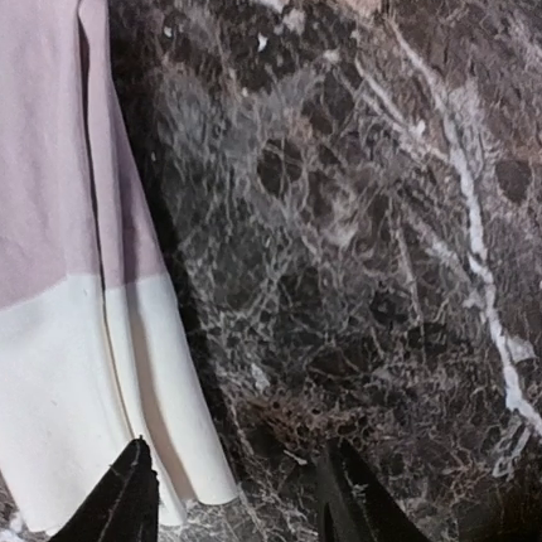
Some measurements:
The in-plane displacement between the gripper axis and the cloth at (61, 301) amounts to 2.1 in to the left and 0.9 in up.
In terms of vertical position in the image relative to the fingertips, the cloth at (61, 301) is further up.
